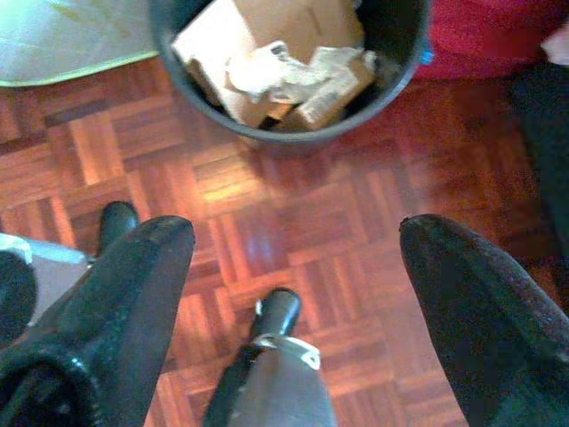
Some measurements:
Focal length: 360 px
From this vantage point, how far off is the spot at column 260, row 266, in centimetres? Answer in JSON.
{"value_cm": 64.3}

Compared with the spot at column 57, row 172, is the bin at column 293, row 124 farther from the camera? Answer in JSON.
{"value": false}

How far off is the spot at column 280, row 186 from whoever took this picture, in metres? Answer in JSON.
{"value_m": 0.646}

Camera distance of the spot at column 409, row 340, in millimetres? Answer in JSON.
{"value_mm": 631}

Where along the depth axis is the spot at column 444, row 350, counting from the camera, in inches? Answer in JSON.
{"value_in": 3.2}

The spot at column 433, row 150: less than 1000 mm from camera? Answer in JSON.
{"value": true}

